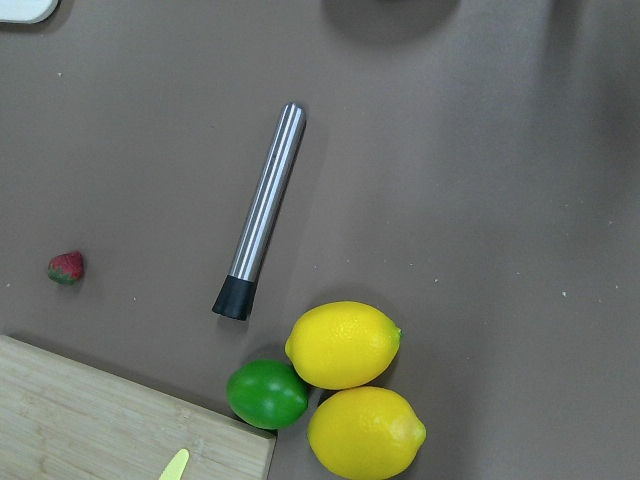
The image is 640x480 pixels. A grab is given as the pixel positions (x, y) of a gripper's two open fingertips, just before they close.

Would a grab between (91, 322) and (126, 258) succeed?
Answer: No

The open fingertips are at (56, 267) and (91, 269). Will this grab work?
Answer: Yes

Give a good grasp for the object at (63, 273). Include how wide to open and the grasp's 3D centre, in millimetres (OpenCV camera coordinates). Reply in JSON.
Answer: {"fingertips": [[57, 300], [91, 238]], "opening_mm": 74, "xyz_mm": [-258, 32, 483]}

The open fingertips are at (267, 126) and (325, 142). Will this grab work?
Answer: No

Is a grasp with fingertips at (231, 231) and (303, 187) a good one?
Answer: Yes

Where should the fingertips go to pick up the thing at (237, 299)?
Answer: [[246, 205], [288, 215]]

